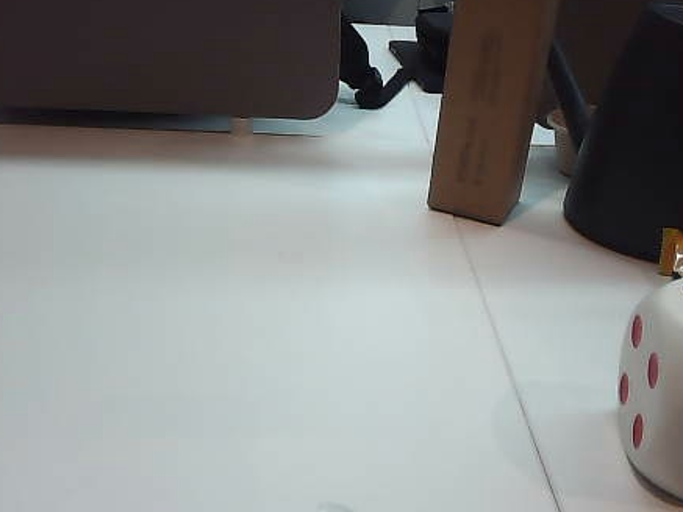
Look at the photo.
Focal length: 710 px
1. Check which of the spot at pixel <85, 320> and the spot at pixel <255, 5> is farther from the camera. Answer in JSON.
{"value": "spot at pixel <255, 5>"}
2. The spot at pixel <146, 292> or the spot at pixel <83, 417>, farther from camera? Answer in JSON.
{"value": "spot at pixel <146, 292>"}
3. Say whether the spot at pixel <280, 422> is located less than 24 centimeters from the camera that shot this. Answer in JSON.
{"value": false}
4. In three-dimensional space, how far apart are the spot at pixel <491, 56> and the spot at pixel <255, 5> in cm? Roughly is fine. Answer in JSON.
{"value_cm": 26}
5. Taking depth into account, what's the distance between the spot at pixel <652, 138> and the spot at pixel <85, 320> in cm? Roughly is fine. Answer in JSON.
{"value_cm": 42}
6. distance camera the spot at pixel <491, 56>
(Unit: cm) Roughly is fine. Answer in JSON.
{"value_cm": 55}
